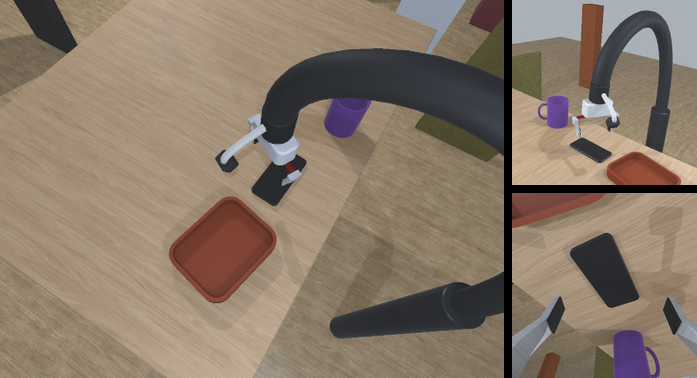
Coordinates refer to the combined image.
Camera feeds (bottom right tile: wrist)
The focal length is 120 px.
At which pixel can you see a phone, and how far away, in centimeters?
(605, 270), 19.7 centimeters

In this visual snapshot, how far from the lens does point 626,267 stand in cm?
19.3

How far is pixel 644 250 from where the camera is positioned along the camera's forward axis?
0.178 m

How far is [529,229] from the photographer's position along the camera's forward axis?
16.8cm

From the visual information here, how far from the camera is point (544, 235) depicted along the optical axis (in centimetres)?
17.2

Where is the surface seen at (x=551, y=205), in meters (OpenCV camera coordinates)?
(-0.064, -0.099, 0.144)

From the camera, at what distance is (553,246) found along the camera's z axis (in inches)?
7.22

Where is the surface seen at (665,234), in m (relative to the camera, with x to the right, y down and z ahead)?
(0.089, -0.075, 0.161)

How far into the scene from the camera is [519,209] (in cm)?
15.0

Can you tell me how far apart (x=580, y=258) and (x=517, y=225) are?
0.082 meters

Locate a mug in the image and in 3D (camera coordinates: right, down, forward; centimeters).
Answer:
(632, 360), at (6.5, 16.3, 27.7)

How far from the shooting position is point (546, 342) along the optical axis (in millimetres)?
2282

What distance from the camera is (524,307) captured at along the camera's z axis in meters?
1.661
